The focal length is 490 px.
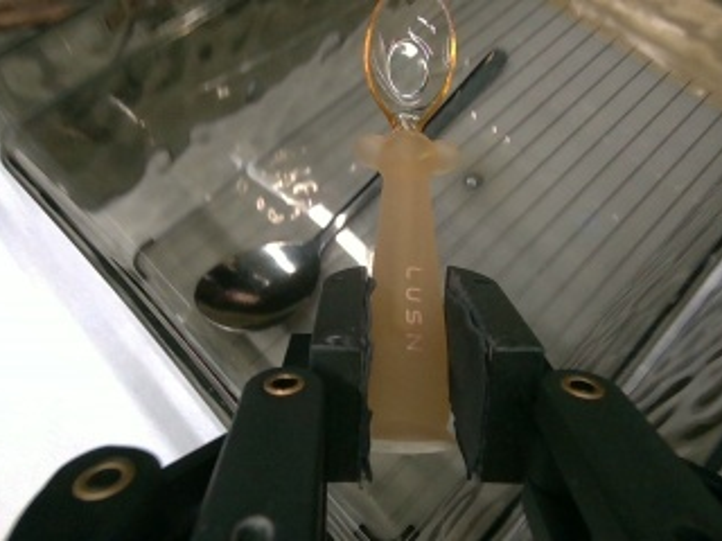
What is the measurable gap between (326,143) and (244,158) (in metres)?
0.037

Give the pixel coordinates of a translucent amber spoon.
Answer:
(409, 280)

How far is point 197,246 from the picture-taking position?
200 mm

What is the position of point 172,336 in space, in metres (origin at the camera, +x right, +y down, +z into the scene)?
(-0.071, 0.025, 0.185)

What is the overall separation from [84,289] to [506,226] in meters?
0.173

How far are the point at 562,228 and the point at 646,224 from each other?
0.114 ft

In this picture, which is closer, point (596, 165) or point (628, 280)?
point (628, 280)

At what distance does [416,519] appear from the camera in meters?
0.160

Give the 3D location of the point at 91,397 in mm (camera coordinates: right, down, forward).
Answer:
(-99, 47, 178)

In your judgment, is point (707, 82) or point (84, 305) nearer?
point (84, 305)

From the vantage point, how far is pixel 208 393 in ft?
0.580

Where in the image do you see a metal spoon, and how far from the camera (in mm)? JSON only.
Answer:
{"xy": [253, 285], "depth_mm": 178}

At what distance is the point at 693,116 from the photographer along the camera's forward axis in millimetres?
224

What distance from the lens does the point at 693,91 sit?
0.230 meters

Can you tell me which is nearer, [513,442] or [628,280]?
[513,442]

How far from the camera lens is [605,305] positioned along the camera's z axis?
0.617ft

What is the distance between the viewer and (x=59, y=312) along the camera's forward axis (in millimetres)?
191

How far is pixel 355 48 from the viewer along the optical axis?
235mm

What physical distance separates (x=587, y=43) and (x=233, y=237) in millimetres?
197
